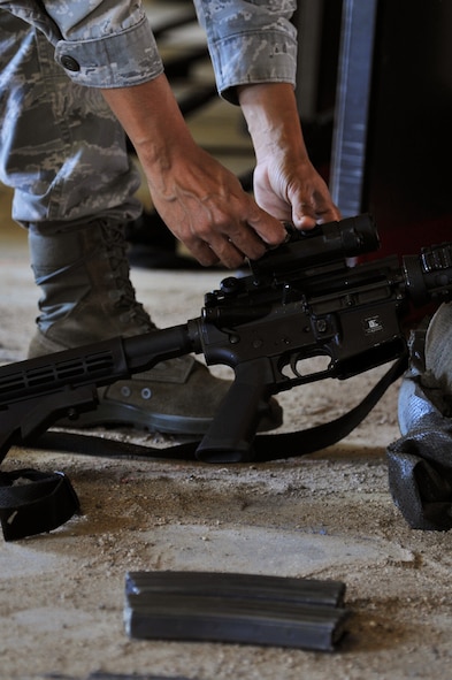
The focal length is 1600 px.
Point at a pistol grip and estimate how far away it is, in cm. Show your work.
Location: (237, 417)
Opposite edges: (217, 461), (262, 359)
Apparent span = √((262 − 217)² + (461 − 359)²) = 111 px
Real span ≈ 10.5 cm
Depth = focal length × real span ÷ apparent span = 1600 × 10.5 ÷ 111 = 151.4 cm
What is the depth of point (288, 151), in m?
1.635
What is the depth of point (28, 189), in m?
1.791
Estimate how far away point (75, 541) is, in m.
1.494
